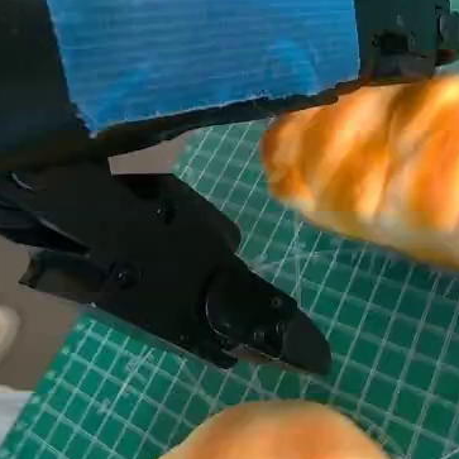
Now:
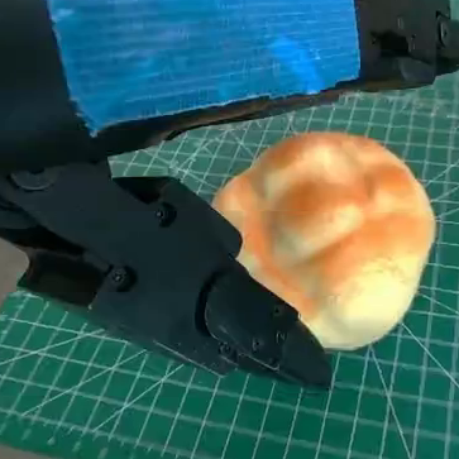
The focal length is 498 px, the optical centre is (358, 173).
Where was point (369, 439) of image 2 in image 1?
out of view
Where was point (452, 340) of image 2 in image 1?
out of view
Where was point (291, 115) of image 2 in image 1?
[301, 278]
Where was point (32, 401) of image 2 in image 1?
out of view
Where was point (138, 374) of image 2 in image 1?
out of view
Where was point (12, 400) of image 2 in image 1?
out of view
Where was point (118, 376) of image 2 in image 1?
out of view
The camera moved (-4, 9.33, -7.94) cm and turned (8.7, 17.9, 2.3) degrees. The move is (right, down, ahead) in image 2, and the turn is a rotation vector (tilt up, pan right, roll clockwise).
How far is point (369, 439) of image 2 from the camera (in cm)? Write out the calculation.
Same point in image 1: out of view, so can't triangulate
Estimated depth ≈ 14.9 cm
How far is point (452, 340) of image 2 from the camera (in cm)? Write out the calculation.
Same point in image 1: out of view, so can't triangulate
Estimated depth ≈ 16.5 cm
